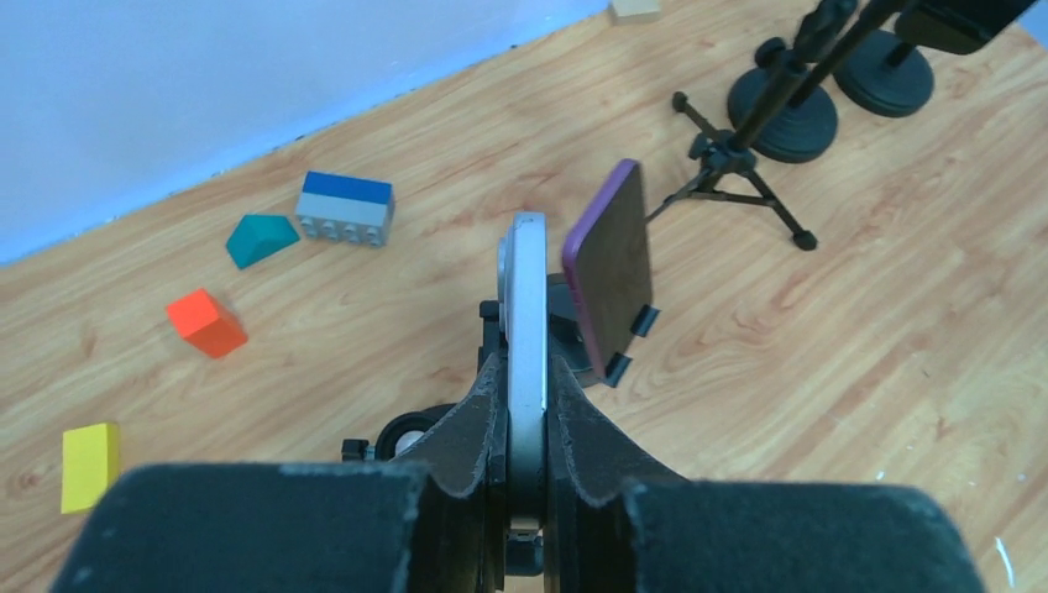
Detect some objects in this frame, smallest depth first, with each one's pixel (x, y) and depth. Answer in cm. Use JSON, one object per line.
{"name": "yellow block", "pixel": [90, 454], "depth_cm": 32.9}
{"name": "orange block", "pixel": [198, 318], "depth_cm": 33.3}
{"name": "green block", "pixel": [256, 237], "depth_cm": 39.1}
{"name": "blue and gray block", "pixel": [334, 208], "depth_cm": 39.4}
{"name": "black stand", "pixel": [566, 342], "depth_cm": 40.5}
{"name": "black tripod", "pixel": [719, 153], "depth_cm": 41.6}
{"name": "black stand", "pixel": [716, 153], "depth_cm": 41.8}
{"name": "black stand", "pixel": [801, 131], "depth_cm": 50.9}
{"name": "black stand", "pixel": [886, 75], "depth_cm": 55.7}
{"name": "black stand", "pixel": [860, 51], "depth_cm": 56.2}

